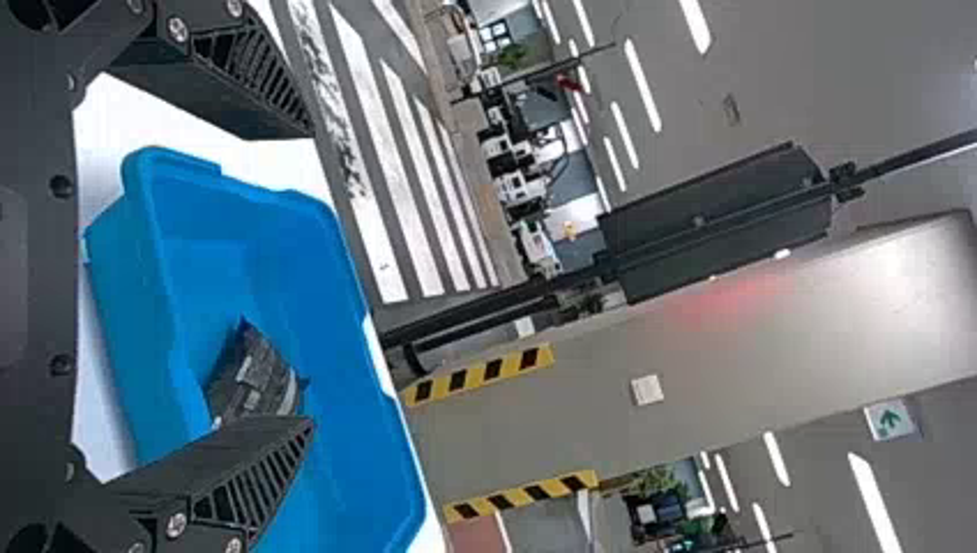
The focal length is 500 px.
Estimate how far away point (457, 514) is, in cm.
250.6
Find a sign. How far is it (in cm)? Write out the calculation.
Pixel: (890, 418)
Edge pixels: (869, 425), (912, 415)
Span in the image = sqrt((912 - 869)**2 + (425 - 415)**2) = 44 px
True span ~ 24.7 cm
Depth = focal length * true span / span in the image = 500 * 24.7 / 44 = 280.7 cm
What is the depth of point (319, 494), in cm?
45.1
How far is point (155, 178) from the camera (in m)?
0.301
